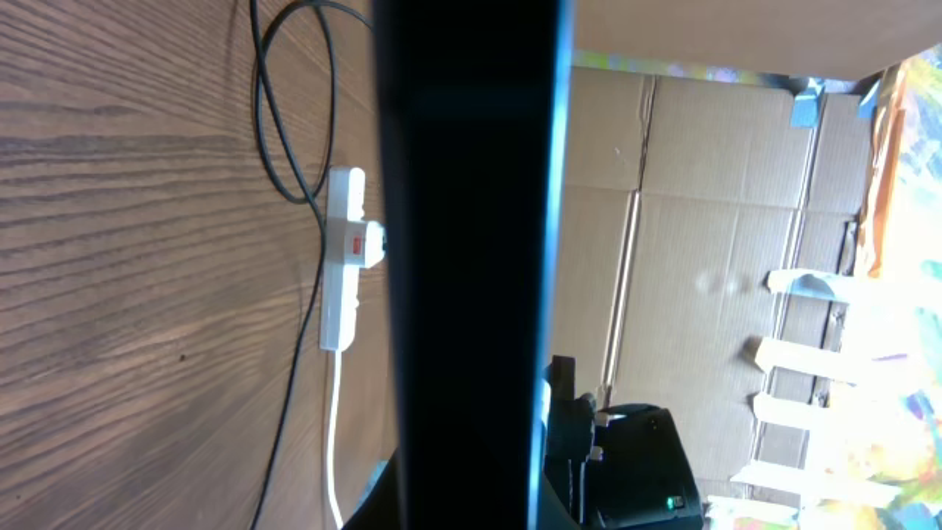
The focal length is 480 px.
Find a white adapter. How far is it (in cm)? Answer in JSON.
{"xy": [355, 234], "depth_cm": 50.4}
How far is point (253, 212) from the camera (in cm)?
36.0
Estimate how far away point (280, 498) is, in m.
0.47
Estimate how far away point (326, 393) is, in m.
0.57
